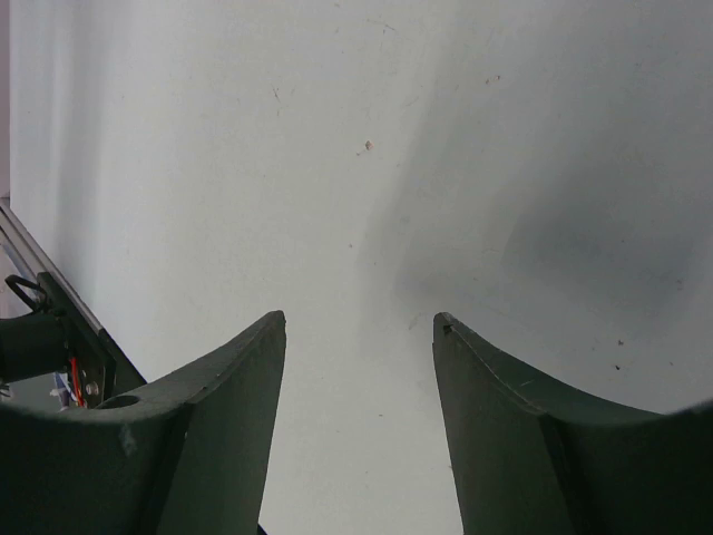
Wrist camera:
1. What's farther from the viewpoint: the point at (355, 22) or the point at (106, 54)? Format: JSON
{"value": "point at (106, 54)"}
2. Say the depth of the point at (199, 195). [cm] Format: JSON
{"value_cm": 29.2}
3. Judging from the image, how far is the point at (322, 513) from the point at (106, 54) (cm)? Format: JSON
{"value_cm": 38.9}
